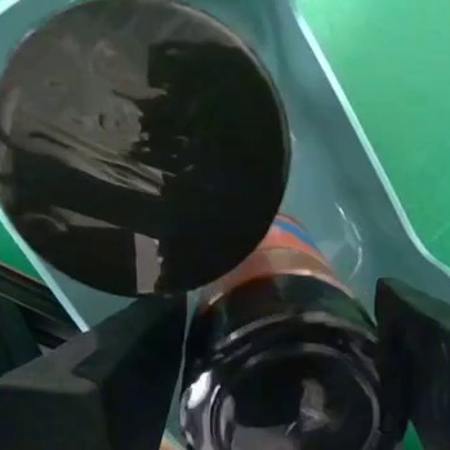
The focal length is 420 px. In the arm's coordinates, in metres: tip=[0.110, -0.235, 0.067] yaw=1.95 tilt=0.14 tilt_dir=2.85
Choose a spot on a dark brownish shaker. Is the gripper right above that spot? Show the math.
Dark brownish shaker: at (283, 324)
Spot straight below the gripper: (283, 294)
Error right in the picture ≈ -0.005 m
Error up in the picture ≈ 0.009 m (measured parallel to the ground, though from here the point appears below the landing spot)
Picture right, in the arm's axes = (cos(yaw), sin(yaw)) = (cos(1.95), sin(1.95)) = (-0.370, 0.929)
Picture up, in the arm's axes = (-sin(yaw), cos(yaw)) = (-0.929, -0.370)
Move = error right · picture right + error up · picture up = -0.005 · (-0.370, 0.929) + 0.009 · (-0.929, -0.370) = (-0.007, -0.008) m
Goal = tip + move = (0.110, -0.235) + (-0.007, -0.008) = (0.103, -0.243) m
Length of the move = √((-0.007)² + (-0.008)²) = 0.011 m
Lined up (within 0.02 m)? 0.011 < 0.02, so yes
